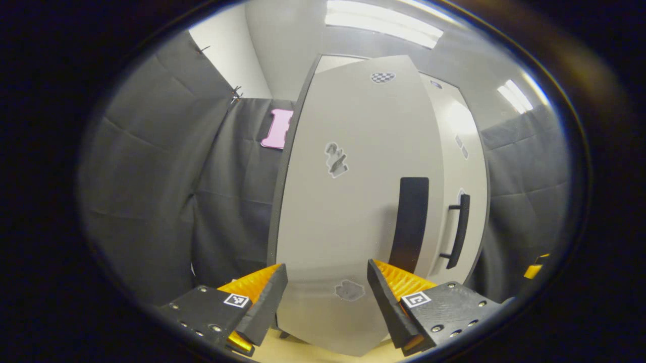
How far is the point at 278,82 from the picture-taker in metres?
2.398

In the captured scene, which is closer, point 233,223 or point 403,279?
point 403,279

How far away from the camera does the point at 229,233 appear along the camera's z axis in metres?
0.882

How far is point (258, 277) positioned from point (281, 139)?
3.801ft

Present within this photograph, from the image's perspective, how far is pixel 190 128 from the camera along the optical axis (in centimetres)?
73.0

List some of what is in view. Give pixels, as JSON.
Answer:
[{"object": "bar handle", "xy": [462, 231]}]

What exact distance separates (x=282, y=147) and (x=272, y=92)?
8.257 ft

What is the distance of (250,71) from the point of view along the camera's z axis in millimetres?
1691

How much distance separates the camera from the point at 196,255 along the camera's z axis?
0.740 metres

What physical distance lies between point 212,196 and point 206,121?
0.623m

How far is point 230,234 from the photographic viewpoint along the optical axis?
0.884 metres

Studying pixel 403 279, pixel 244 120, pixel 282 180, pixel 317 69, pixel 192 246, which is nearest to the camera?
pixel 403 279

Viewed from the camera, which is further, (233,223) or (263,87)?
(263,87)

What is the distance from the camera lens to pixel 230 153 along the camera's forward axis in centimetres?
100.4

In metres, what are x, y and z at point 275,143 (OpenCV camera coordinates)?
(-0.348, -0.348, 1.117)

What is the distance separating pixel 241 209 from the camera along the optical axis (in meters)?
0.948

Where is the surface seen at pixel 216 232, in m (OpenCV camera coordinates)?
(-0.695, 0.354, 0.848)

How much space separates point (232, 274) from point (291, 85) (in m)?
3.266
